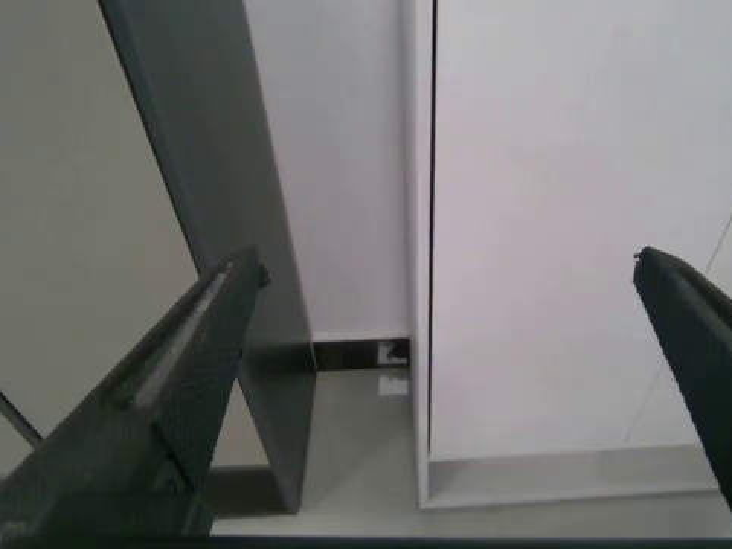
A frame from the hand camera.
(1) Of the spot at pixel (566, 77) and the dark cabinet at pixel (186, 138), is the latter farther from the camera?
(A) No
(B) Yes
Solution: (B) Yes
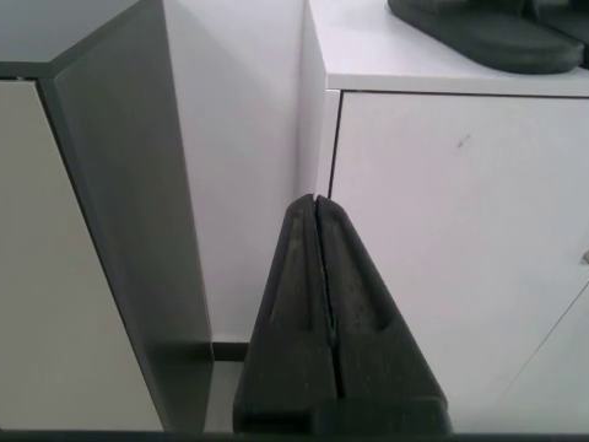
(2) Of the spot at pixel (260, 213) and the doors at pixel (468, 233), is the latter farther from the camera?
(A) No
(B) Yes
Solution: (A) No
